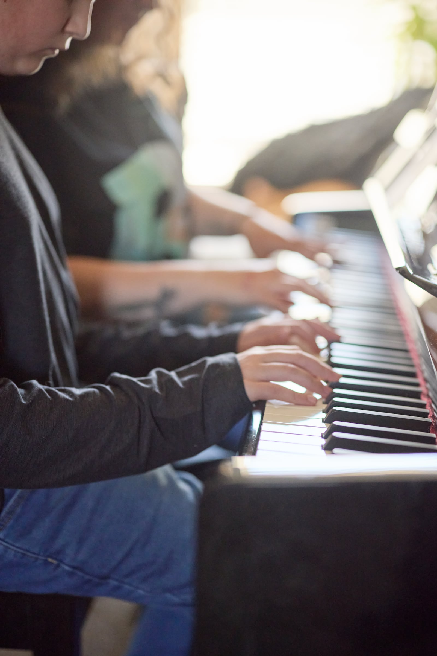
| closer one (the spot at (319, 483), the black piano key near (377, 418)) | the spot at (319, 483) |
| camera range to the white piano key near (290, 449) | 59.9 cm |
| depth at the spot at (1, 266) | 62.8 cm |
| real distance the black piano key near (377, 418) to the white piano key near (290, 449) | 8.4 cm |
